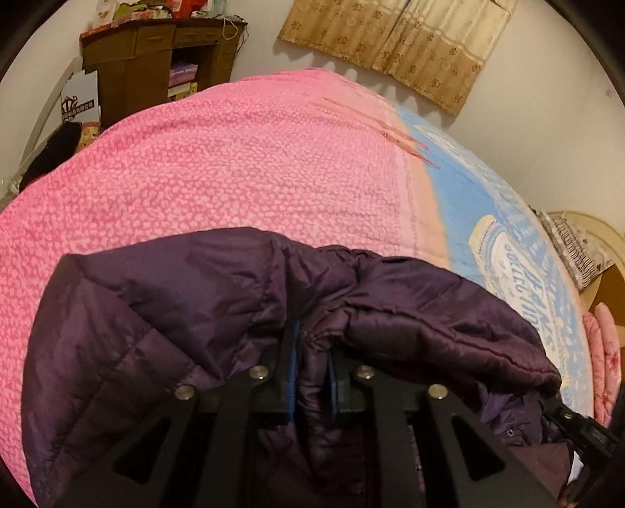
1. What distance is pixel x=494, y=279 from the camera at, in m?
Its depth is about 0.242 m.
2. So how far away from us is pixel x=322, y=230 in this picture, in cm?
I'd estimate 16.9 cm.
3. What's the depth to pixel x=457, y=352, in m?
0.094 m from the camera.
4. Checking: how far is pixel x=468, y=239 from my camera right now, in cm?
Pixel x=468, y=239 sits about 26.8 cm away.
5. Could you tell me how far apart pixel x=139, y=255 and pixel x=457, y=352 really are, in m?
About 0.164 m apart.
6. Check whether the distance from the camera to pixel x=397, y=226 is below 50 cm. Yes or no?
yes
